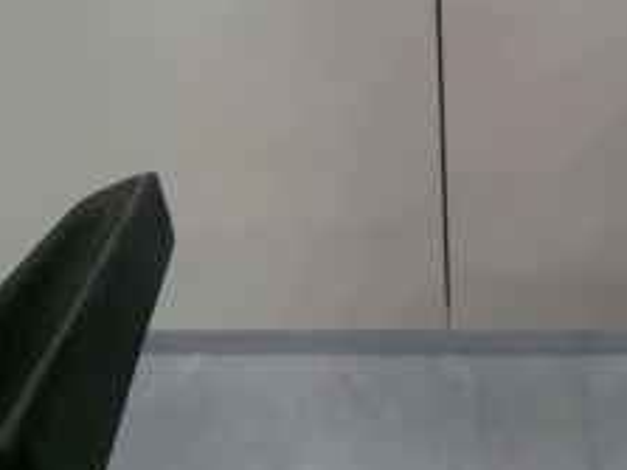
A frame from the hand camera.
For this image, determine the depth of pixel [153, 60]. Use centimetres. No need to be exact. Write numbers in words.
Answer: Fifty-three centimetres.
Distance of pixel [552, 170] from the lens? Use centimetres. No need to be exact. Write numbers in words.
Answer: Fifty-seven centimetres.
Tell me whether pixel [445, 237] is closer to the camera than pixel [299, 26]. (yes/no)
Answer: No.
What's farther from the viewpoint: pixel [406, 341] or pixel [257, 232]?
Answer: Pixel [406, 341].
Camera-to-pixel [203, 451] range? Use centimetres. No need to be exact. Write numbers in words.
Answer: Seventy-seven centimetres.
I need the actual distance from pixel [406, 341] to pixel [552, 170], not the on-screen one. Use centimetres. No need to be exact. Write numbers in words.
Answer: Twenty-eight centimetres.
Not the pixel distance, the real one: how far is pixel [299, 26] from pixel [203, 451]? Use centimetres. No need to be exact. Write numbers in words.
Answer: Forty-one centimetres.
